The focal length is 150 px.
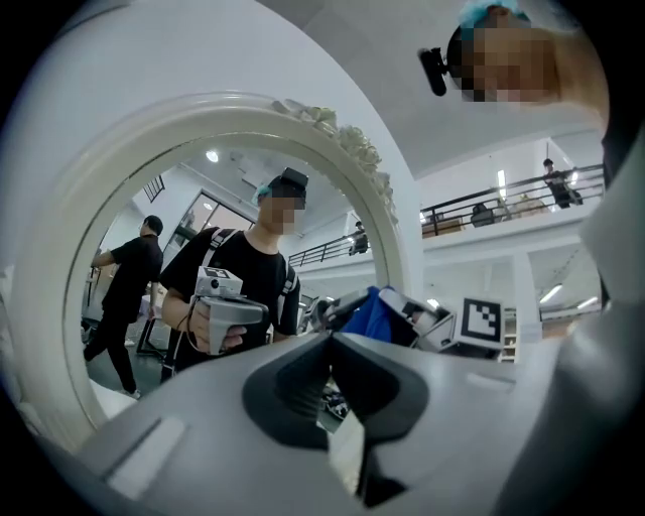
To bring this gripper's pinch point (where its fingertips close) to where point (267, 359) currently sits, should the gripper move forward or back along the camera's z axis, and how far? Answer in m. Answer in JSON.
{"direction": "back", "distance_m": 0.044}

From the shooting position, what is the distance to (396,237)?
12.08 inches

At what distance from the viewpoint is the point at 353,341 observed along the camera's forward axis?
0.300 ft

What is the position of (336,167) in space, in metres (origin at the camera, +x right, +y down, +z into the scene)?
(0.016, -0.166, 0.255)

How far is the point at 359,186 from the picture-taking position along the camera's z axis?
0.278 metres

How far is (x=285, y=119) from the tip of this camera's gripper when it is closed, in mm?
257

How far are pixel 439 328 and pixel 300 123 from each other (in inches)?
12.97

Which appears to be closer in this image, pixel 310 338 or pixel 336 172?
pixel 310 338

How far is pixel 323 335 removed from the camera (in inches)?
3.99

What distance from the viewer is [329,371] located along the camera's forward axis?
101 millimetres

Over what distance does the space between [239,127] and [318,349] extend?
245mm

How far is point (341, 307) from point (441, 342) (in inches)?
6.99

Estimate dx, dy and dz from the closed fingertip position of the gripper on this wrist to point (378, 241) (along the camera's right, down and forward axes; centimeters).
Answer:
(10.2, -9.0, 20.9)

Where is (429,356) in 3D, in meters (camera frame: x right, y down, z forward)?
(0.051, 0.049, 0.060)

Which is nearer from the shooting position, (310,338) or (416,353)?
(416,353)

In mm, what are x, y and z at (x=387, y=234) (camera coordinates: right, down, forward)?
(127, -50, 307)

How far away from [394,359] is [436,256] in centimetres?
291.5

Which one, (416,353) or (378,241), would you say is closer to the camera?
(416,353)

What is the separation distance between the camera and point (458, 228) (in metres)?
2.404

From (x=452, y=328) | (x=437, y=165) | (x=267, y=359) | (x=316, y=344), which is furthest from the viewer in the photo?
(x=437, y=165)

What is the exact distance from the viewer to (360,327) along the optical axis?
0.805 ft

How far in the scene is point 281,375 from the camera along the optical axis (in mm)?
59

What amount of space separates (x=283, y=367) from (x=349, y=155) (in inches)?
11.74

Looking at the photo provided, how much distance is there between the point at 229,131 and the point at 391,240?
1.080ft

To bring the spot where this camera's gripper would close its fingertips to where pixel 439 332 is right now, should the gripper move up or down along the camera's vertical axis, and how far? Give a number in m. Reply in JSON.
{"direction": "down", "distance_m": 0.035}

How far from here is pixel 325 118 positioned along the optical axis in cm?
19.1

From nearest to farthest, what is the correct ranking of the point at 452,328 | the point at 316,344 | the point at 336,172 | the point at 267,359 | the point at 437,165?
the point at 267,359, the point at 316,344, the point at 452,328, the point at 336,172, the point at 437,165
